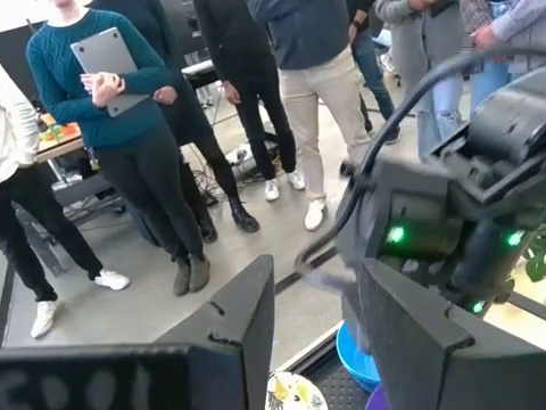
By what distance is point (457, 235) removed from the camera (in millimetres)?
233

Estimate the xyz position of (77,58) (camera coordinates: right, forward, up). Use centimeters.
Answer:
(-78.5, 150.6, 58.9)

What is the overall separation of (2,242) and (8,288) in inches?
35.37

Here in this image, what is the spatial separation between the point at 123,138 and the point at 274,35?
0.848 meters

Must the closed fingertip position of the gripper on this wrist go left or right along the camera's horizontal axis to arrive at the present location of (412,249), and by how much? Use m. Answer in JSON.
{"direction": "right", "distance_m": 0.075}

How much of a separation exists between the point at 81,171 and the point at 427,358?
11.261 ft

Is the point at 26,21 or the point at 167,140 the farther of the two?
the point at 26,21

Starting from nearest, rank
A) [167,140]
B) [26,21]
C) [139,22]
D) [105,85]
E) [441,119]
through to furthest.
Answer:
[105,85] < [139,22] < [167,140] < [441,119] < [26,21]

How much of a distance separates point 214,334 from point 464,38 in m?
2.180

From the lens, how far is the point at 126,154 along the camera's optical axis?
1.802 m

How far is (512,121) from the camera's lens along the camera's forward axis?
223mm

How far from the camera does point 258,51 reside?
221.2 cm

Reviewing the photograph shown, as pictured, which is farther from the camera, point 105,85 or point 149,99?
point 149,99

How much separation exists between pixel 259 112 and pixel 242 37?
56.0 cm

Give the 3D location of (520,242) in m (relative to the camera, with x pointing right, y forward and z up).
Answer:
(0.163, 0.234, -0.024)

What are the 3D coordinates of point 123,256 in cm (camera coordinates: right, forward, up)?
(-110.3, 275.0, -38.2)

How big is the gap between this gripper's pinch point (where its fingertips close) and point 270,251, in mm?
2194

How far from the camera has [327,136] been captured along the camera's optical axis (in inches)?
132.82

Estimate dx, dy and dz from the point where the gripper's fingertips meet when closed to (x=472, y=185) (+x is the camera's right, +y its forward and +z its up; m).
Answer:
(0.110, 0.115, 0.033)

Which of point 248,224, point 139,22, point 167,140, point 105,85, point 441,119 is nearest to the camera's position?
point 105,85

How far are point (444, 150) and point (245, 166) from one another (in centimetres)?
302.5

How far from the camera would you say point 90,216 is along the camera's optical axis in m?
3.143

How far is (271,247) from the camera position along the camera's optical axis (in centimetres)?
232.0

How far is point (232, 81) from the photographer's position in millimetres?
2342

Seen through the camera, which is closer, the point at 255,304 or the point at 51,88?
the point at 255,304

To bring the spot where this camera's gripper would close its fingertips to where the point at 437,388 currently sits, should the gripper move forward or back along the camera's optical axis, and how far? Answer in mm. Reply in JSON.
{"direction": "back", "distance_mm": 48}

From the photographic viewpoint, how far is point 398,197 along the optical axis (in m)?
0.221
